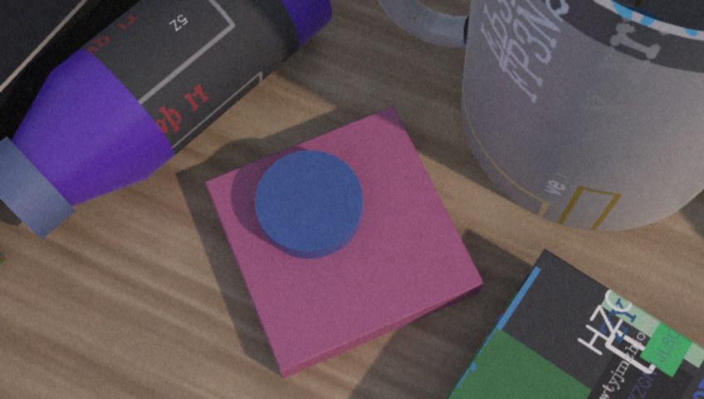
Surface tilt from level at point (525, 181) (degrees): 88
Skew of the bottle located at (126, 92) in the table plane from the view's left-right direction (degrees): 45
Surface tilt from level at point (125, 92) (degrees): 24
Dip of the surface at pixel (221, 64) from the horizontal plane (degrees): 54
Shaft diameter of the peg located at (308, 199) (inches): 1.3
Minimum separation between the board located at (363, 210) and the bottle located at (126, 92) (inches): 0.5
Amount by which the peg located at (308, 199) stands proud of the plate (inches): 0.3
